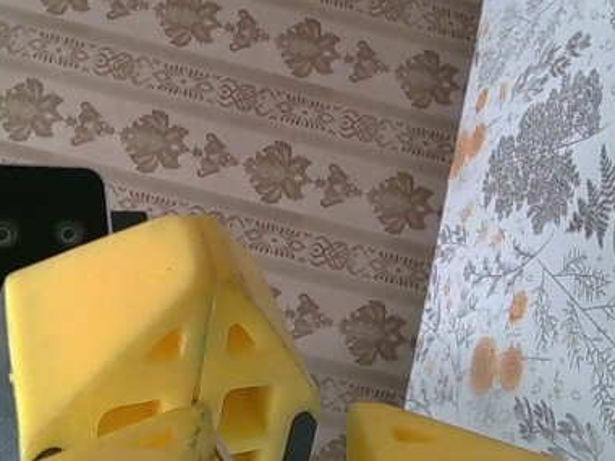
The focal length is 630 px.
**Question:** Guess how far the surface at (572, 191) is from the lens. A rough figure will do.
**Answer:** Close to 38 cm.

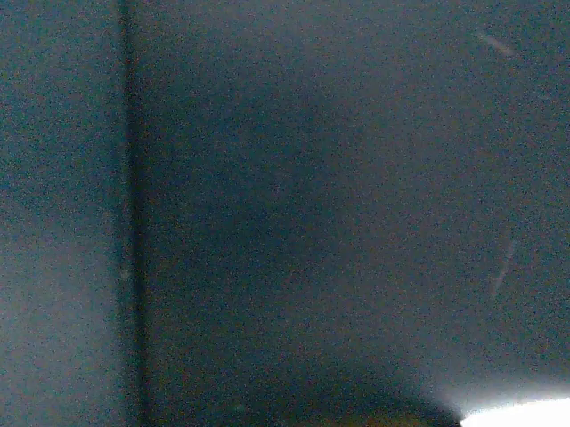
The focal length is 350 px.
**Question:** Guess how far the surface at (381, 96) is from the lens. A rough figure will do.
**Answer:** Close to 4 cm.

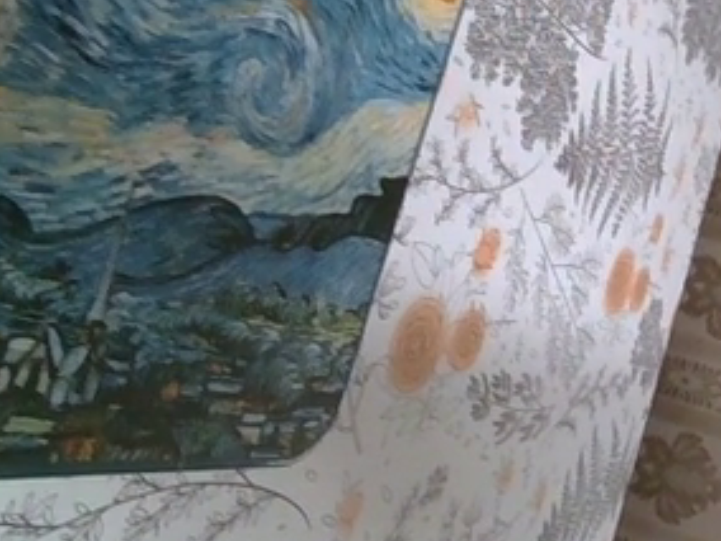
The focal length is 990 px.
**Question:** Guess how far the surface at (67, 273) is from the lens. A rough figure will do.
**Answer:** Close to 15 cm.

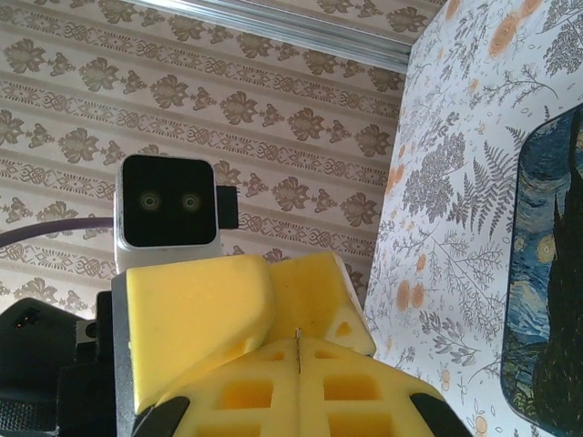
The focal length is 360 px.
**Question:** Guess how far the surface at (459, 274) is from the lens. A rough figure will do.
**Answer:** Close to 34 cm.

